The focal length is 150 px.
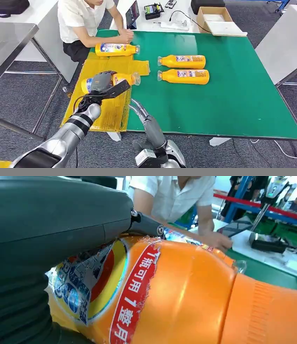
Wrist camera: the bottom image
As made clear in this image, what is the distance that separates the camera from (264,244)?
622 mm
